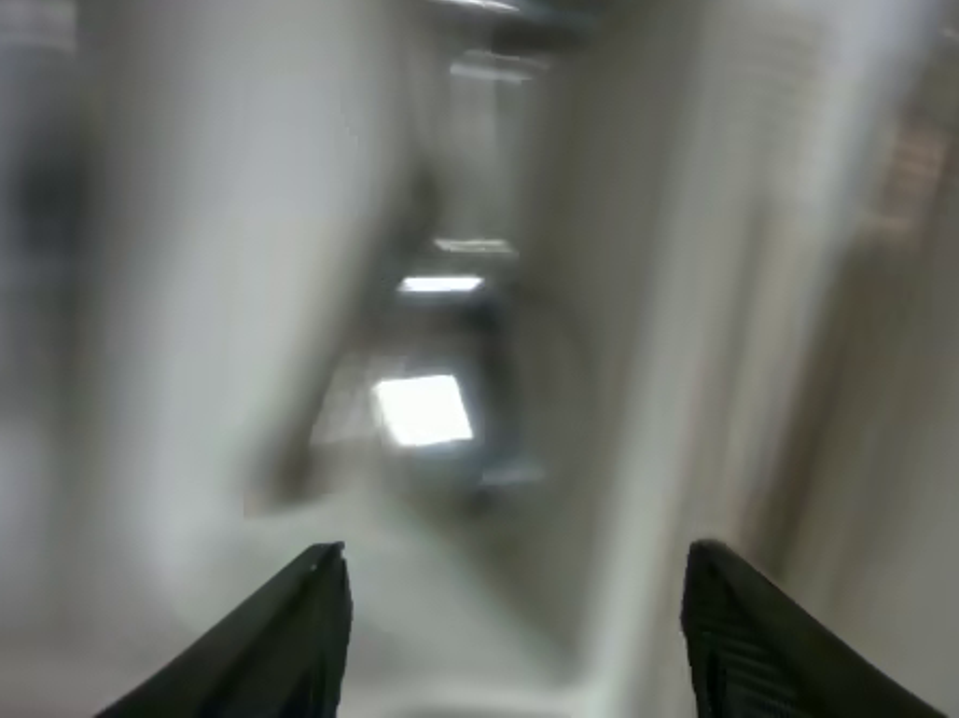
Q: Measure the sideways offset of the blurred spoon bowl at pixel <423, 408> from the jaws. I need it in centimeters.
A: About 2.5 centimeters left.
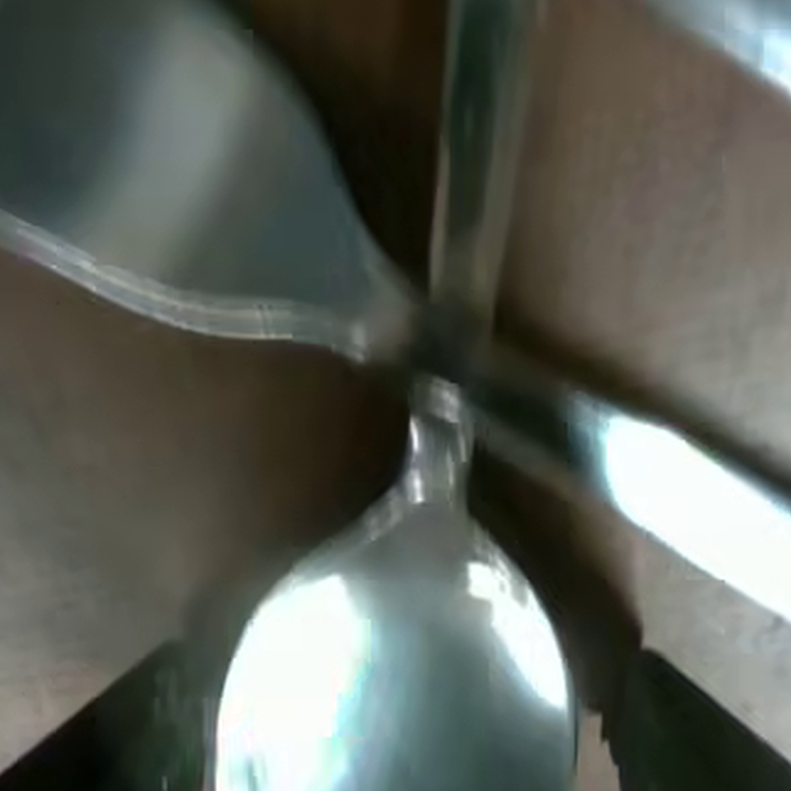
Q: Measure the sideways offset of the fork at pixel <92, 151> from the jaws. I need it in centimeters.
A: About 2.8 centimeters left.
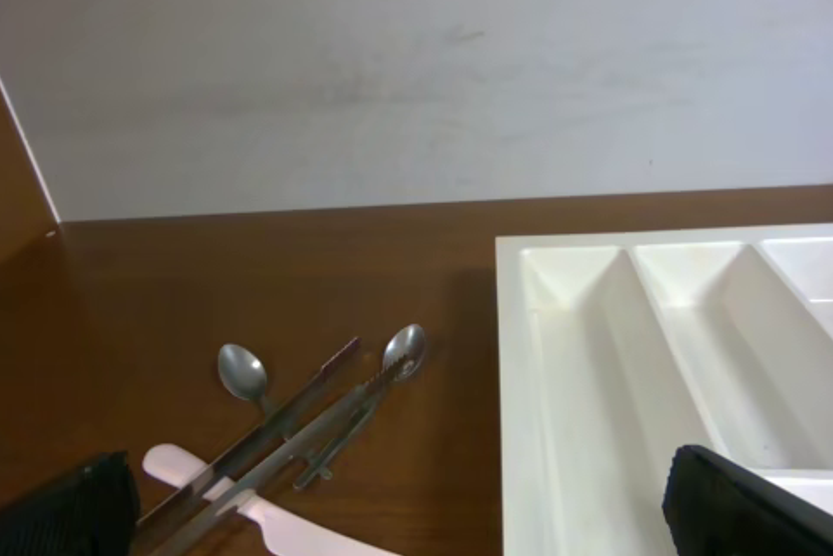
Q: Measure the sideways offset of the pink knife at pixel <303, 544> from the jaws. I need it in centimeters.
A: About 4.9 centimeters left.
